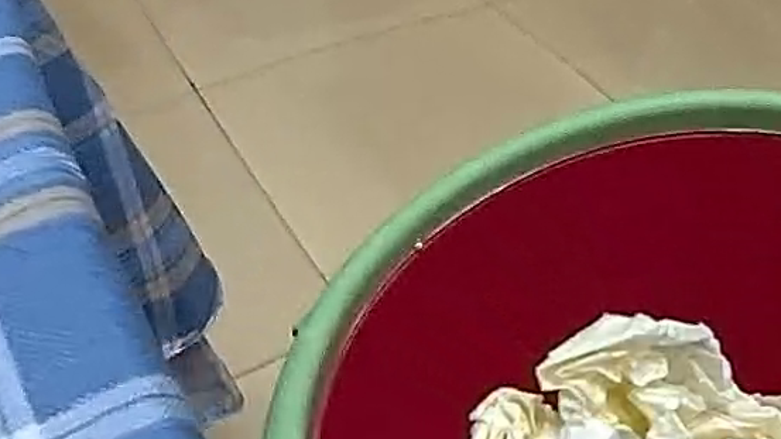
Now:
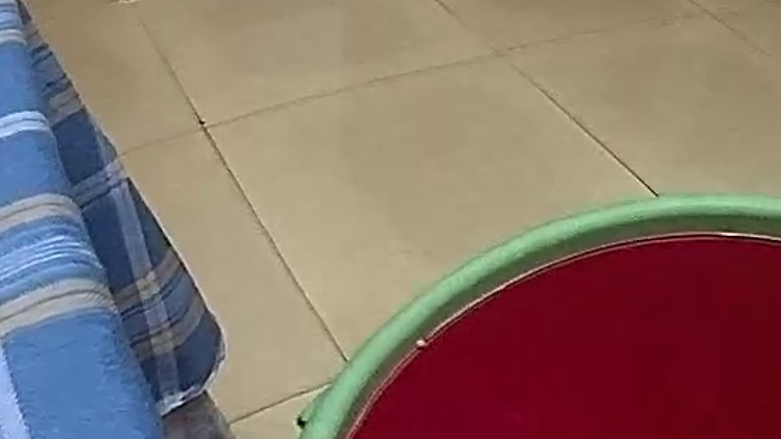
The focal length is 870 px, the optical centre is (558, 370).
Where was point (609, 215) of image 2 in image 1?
[610, 112]
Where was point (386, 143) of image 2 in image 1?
[380, 96]
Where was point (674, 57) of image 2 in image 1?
[667, 2]
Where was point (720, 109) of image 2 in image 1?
[716, 52]
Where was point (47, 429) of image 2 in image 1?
[26, 334]
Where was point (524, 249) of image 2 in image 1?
[524, 148]
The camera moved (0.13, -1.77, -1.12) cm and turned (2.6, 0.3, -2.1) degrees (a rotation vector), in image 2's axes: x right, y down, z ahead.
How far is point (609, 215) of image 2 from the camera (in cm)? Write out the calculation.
Same point in image 1: (610, 112)
Lens distortion: too large to triangulate
Depth ≈ 27.7 cm
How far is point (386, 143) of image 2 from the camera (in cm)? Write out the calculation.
Same point in image 1: (380, 96)
Lens distortion: too large to triangulate
Depth ≈ 115.7 cm
